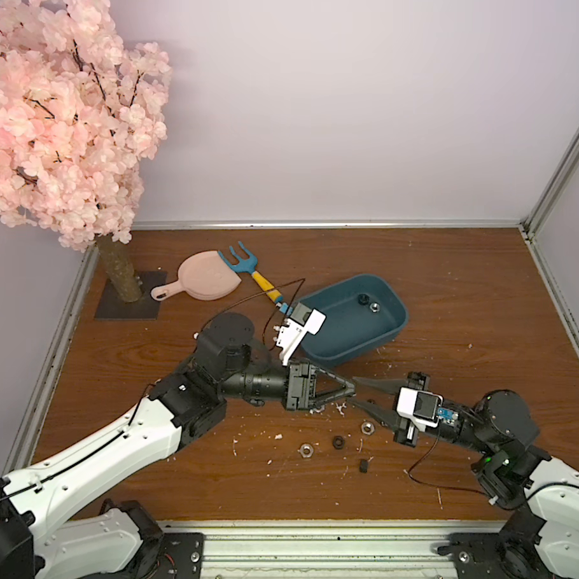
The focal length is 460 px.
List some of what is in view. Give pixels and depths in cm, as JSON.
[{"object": "blue yellow toy rake", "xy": [243, 261], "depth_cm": 114.8}, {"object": "dark square tree base", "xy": [147, 306], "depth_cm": 107.3}, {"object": "pink plastic dustpan", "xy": [203, 275], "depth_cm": 113.5}]
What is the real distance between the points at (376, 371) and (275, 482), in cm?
30.4
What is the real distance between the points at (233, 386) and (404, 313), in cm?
48.9
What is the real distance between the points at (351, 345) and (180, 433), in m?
0.466
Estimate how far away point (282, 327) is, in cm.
65.7
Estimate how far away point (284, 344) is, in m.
0.656
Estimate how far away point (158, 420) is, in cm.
54.2
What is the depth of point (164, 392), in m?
0.578
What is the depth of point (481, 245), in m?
1.194
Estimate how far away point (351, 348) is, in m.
0.926
